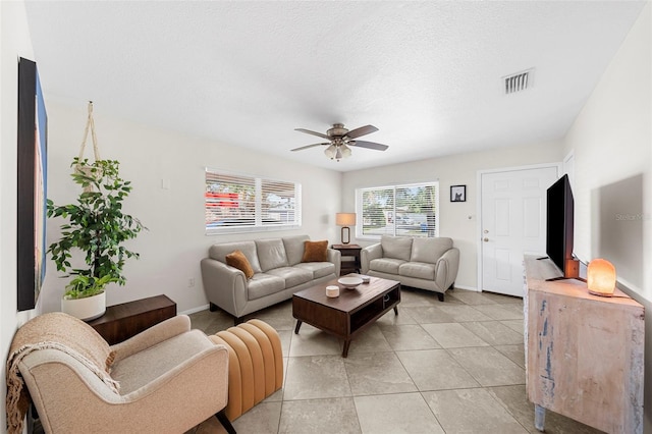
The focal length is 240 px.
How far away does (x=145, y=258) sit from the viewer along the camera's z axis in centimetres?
271

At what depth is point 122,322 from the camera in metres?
1.85

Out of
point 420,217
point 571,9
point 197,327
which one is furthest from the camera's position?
point 420,217

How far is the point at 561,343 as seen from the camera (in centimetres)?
132

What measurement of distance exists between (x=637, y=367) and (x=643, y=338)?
17 cm

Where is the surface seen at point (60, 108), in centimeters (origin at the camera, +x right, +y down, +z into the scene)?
(-249, -102, 222)

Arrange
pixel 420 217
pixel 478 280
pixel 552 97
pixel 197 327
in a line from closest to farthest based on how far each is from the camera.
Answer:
1. pixel 552 97
2. pixel 197 327
3. pixel 478 280
4. pixel 420 217

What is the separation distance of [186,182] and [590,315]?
3.84 metres

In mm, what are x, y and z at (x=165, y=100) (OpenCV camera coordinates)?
(-1483, -1078, 2188)

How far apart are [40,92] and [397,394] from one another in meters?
2.90

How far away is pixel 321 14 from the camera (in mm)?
1264

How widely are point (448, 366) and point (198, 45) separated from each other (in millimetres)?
3034

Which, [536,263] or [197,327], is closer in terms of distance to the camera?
[536,263]

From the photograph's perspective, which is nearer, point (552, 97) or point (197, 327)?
point (552, 97)

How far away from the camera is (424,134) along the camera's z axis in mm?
3092

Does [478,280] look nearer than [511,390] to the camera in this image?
No

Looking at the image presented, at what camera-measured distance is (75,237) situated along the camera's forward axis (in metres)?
1.84

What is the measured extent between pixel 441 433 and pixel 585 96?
295 cm

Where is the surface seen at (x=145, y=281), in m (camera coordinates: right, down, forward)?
(-2.07, 0.74, 2.71)

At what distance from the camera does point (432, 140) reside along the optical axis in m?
3.30

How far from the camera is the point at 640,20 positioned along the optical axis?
4.20ft

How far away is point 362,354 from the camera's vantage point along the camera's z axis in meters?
2.19

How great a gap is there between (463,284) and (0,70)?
5.04m
